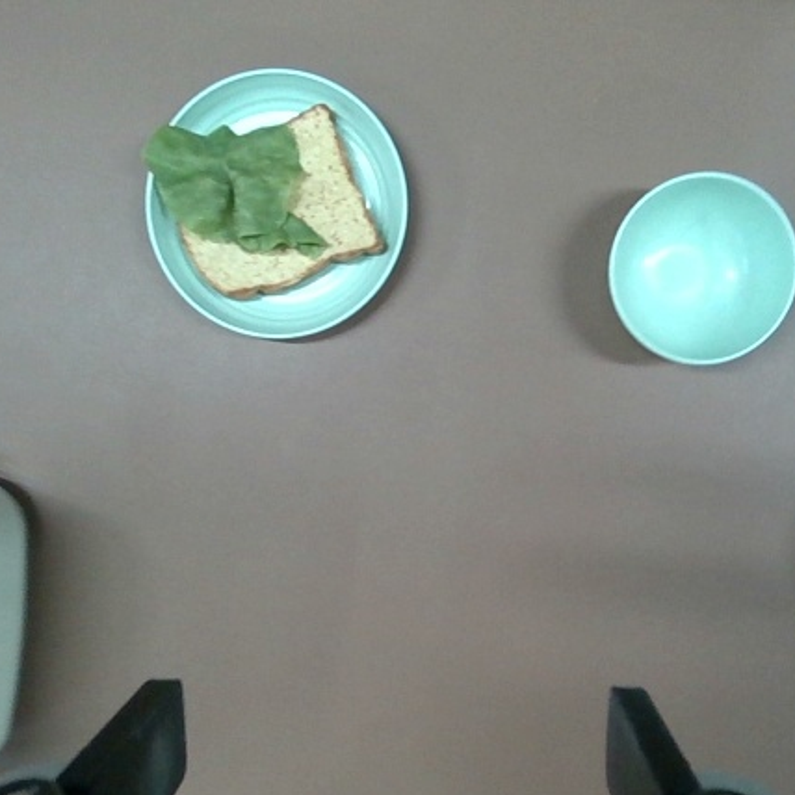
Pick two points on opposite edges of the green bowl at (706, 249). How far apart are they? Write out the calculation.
True size ≈ 13.5 cm
Edge pixels: (704, 171), (704, 363)
Apparent size = 363 − 171 = 192 px
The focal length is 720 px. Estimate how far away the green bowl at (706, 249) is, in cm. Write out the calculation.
Depth = focal length × true size / apparent size = 720 × 13.5 / 192 = 50.6 cm
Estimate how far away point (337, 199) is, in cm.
54.0
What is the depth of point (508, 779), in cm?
60.9
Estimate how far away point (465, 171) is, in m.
0.559
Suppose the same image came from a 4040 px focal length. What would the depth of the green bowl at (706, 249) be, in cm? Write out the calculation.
Depth = focal length × true size / apparent size = 4040 × 13.5 / 192 = 284.1 cm
